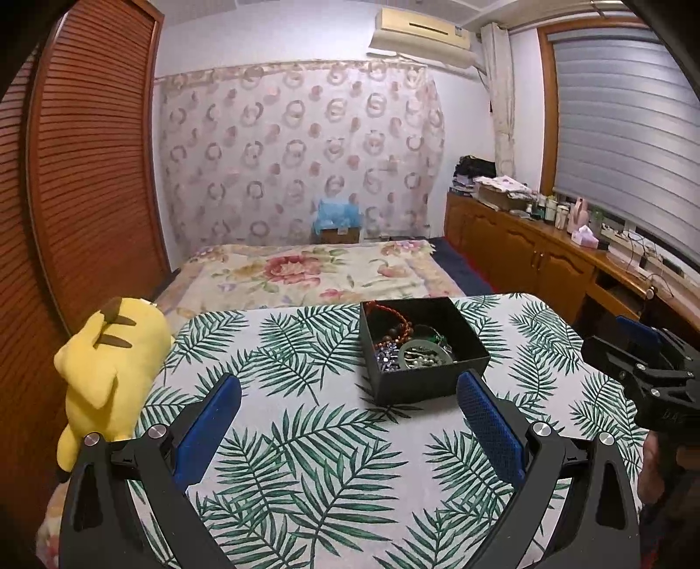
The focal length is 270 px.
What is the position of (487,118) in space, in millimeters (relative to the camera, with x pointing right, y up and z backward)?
(1255, 1630, -1809)

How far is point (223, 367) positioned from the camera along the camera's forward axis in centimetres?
31.8

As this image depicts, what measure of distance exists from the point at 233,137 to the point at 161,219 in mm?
882

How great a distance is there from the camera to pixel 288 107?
63.81 inches

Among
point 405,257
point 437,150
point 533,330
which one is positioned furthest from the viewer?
point 437,150

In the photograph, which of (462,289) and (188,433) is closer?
(188,433)

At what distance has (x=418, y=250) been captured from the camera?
1.466 meters

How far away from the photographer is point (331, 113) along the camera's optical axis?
170.8 centimetres

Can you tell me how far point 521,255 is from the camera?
4.640ft

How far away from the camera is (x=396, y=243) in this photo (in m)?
1.505

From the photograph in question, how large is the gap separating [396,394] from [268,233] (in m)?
2.054

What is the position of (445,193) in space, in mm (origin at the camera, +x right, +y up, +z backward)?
(856, 936, -2183)

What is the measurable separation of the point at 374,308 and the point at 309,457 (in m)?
0.203

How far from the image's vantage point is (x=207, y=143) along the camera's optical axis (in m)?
1.610

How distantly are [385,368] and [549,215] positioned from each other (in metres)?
1.854

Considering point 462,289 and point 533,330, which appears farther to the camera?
point 462,289

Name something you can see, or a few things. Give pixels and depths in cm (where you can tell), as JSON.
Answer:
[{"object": "leaf-print tablecloth", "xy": [306, 460], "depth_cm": 21.9}, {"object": "floral cover", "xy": [315, 272], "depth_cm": 121.4}, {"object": "pale bangle", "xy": [422, 355]}, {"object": "wooden counter", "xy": [547, 258], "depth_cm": 120.8}, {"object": "black open box", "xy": [431, 385], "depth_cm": 26.9}, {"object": "yellow plush toy", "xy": [110, 363]}]

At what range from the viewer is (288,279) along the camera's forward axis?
114.9 centimetres
